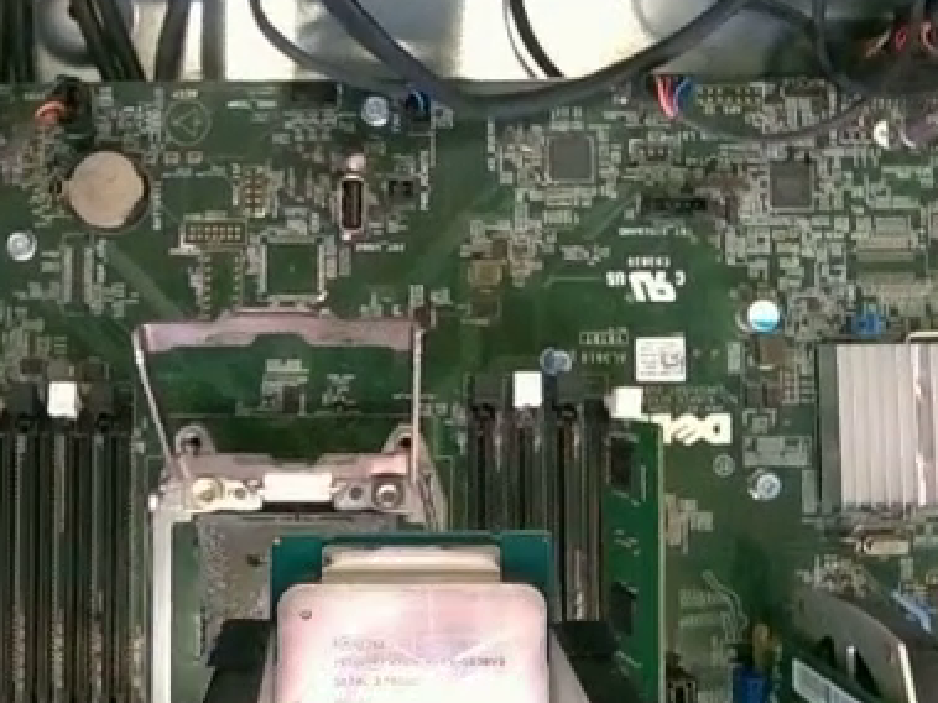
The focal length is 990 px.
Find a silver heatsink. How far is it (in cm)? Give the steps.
Location: (919, 426)
Edges: (918, 342), (918, 508)
Apparent size = 508 - 342 = 166 px
Real size ~ 4.1 cm
Depth = focal length * real size / apparent size = 990 * 4.1 / 166 = 24.5 cm
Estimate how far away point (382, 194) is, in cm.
26.0
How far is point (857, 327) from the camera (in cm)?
25.0
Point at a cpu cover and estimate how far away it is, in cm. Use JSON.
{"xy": [278, 332], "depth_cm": 25.8}
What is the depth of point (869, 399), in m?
0.243
